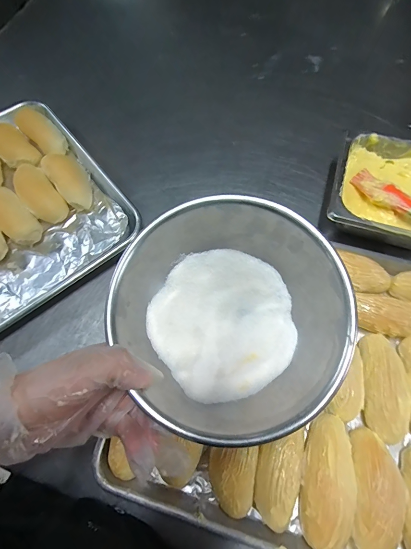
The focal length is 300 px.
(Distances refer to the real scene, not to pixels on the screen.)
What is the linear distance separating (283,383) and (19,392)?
184 mm

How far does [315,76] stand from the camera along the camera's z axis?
54.0 centimetres

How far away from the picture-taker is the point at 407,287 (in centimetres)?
35.6

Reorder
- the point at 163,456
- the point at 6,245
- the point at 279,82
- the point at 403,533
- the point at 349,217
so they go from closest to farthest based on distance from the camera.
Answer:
1. the point at 163,456
2. the point at 403,533
3. the point at 349,217
4. the point at 6,245
5. the point at 279,82

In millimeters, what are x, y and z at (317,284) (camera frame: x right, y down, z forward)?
(89, 8, 240)

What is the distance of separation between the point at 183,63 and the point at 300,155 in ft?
0.843

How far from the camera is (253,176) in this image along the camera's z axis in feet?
1.499

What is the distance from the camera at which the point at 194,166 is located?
0.470 m

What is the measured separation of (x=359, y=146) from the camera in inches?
16.44

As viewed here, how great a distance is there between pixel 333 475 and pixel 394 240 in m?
0.298

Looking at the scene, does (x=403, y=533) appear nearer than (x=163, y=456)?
No

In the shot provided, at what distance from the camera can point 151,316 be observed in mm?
260

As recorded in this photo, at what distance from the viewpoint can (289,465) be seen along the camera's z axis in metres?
0.279

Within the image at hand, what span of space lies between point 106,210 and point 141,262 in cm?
21.9

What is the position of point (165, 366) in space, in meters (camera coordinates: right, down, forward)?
(-0.034, 0.077, 0.252)

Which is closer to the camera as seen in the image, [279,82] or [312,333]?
[312,333]

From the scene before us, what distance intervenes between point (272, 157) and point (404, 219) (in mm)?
210

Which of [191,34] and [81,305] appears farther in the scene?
[191,34]

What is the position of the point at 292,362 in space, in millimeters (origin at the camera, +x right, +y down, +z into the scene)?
(71, 72, 246)

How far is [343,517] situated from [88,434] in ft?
0.748

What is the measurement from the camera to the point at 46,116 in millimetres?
479

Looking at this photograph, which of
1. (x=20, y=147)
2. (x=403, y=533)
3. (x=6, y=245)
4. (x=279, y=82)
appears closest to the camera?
(x=403, y=533)

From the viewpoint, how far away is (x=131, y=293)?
24.3 centimetres
